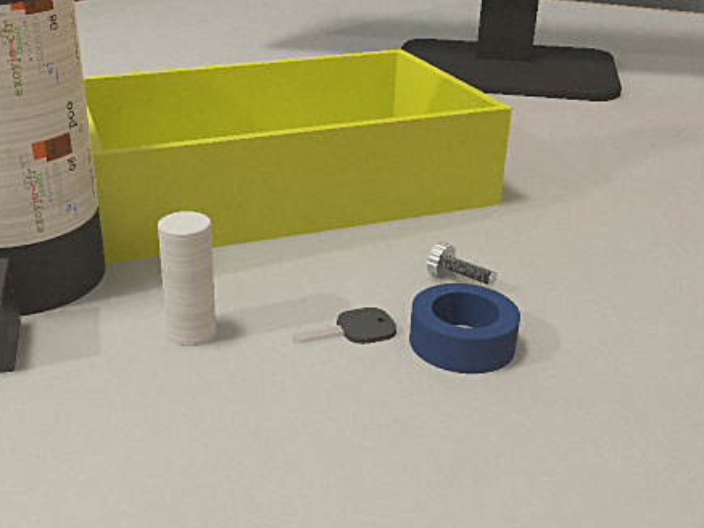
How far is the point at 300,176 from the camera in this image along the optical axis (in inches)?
18.95

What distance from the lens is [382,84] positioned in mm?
647

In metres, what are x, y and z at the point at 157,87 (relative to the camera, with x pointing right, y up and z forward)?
(-0.141, 0.128, 0.578)

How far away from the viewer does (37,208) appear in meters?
0.39

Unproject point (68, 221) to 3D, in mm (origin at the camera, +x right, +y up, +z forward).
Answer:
(-144, 22, 402)

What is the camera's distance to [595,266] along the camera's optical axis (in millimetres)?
477

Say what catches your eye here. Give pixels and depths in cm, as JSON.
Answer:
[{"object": "bolt", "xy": [448, 263], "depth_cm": 45.0}, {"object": "bin", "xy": [290, 161], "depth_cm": 47.4}]

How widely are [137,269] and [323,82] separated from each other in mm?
245

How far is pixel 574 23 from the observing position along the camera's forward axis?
1055 millimetres

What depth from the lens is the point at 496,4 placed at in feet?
2.69

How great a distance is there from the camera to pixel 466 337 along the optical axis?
1.220 feet

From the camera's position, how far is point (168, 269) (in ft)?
1.22
